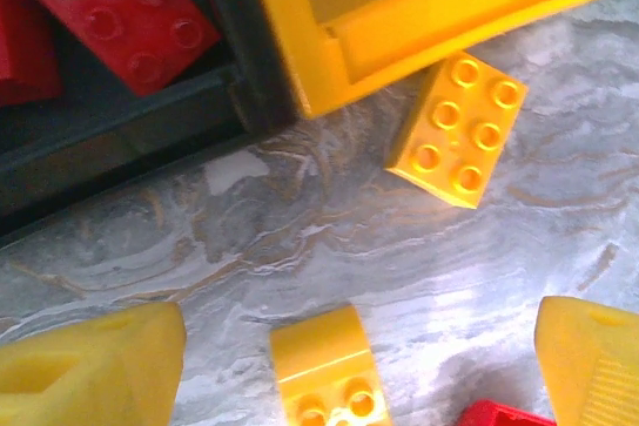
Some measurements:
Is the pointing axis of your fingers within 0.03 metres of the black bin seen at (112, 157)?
no

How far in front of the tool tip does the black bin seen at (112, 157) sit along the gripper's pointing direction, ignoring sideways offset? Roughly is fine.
0.04 metres forward.

